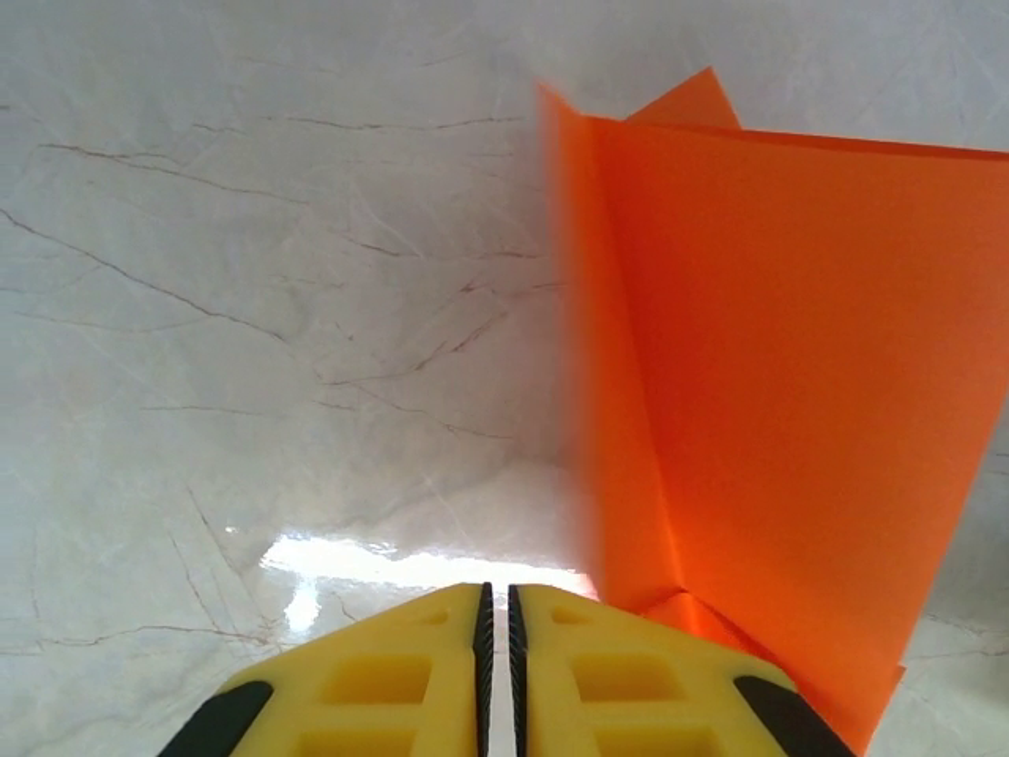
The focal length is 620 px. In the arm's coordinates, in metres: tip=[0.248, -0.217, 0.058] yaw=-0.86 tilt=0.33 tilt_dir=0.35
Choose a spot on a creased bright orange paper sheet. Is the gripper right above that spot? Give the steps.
Creased bright orange paper sheet: pixel (793, 298)
Where the gripper would land: (476, 514)
Gap right in the picture ≈ 0.068 m
Gap up in the picture ≈ 0.046 m
Picture right, in the arm's axes = (cos(yaw), sin(yaw)) = (cos(-0.86), sin(-0.86)) = (0.652, -0.758)
Picture up, in the arm's axes = (-sin(yaw), cos(yaw)) = (0.758, 0.652)
Move = gap right × picture right + gap up × picture up = 0.068 × (0.652, -0.758) + 0.046 × (0.758, 0.652) = (0.079, -0.022) m
Target = tip + move = (0.248, -0.217) + (0.079, -0.022) = (0.327, -0.239) m
Distance to move = √(0.079² + (-0.022)²) = 0.082 m
Lined up (within 0.02 m)? 0.082 ≥ 0.02, so no
